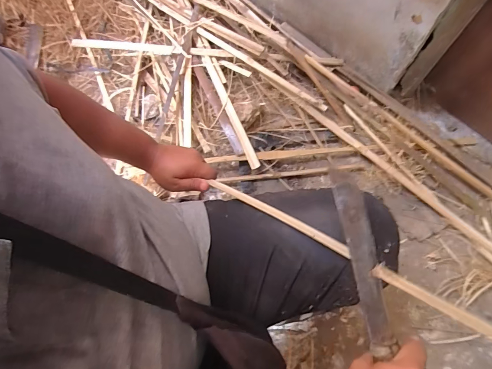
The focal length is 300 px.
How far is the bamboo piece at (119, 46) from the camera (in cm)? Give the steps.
Endpoints: (71, 41), (181, 52)
True span ≈ 35.5 cm
Span in the image = √((181 - 71)² + (52 - 41)²) = 111 px
Distance from the camera = focal length × true span / span in the image = 300 × 35.5 / 111 = 95.9 cm
